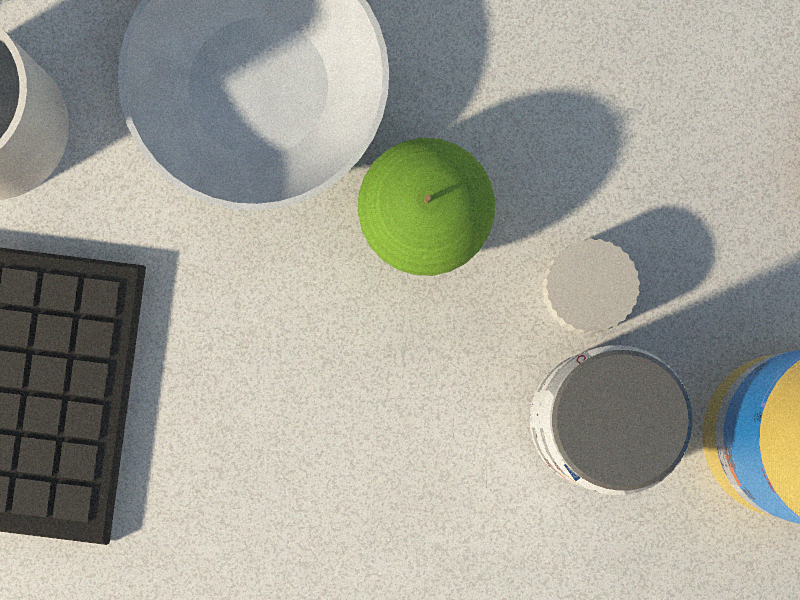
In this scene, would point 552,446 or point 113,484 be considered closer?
point 552,446

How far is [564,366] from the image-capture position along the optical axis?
0.863 metres

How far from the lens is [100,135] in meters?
0.956

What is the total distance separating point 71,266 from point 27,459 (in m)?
0.091

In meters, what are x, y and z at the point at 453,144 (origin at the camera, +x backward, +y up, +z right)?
(-0.917, 0.070, 0.024)

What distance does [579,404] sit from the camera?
839 millimetres

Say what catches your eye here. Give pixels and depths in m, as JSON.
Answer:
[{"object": "jar", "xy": [612, 420], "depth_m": 0.838}]

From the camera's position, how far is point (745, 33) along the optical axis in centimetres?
95.9

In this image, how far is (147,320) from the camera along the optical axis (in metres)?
0.951

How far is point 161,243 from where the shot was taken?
3.126 feet

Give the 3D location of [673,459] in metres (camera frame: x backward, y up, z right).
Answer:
(-0.837, -0.066, 0.113)

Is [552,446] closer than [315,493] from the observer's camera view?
Yes

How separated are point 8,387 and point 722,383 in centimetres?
33.1

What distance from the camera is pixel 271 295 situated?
952 mm

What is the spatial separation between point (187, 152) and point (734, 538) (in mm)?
311

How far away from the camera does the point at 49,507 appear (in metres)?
0.932

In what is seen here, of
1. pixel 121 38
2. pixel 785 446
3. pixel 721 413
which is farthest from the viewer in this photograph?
pixel 121 38

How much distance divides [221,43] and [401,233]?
0.136 meters
